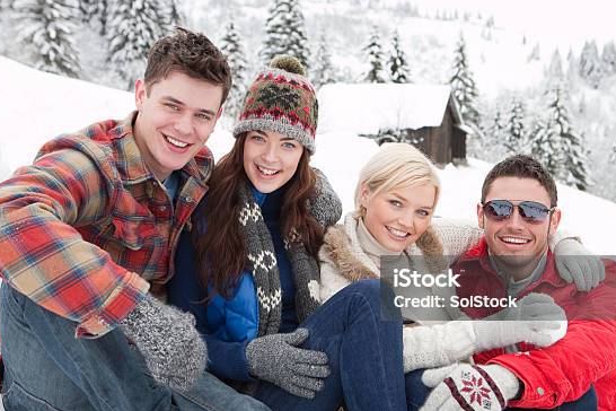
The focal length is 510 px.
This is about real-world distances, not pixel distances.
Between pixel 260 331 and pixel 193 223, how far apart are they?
71 centimetres

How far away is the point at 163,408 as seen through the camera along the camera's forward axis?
2.14m

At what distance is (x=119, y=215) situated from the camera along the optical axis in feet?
8.01

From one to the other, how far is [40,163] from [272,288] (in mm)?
1297

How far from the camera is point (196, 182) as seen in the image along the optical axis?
2841 mm

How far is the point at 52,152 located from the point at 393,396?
6.03 feet

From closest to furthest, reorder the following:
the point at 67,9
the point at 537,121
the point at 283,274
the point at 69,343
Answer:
the point at 69,343 → the point at 283,274 → the point at 67,9 → the point at 537,121

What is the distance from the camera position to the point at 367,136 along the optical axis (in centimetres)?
2622

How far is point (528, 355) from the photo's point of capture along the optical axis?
2287mm

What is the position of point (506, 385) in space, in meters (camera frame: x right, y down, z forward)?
(0.85, 0.77, 2.15)

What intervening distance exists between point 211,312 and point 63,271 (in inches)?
42.8

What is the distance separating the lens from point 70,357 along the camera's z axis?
2023 mm

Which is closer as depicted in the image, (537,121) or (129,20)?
(129,20)

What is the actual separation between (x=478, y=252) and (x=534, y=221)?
41cm

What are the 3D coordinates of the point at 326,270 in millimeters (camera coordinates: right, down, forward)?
(111, 385, 3004)

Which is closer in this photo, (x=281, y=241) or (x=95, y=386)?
(x=95, y=386)

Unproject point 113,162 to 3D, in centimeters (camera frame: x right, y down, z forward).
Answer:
(-92, -21, 242)

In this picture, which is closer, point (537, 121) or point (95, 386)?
point (95, 386)

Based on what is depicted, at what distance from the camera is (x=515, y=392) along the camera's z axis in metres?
2.16

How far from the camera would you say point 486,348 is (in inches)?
98.7

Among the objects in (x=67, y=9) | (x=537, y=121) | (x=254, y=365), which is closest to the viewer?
(x=254, y=365)

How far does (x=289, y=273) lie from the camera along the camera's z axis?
2.99m

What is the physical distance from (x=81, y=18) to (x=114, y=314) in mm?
31546
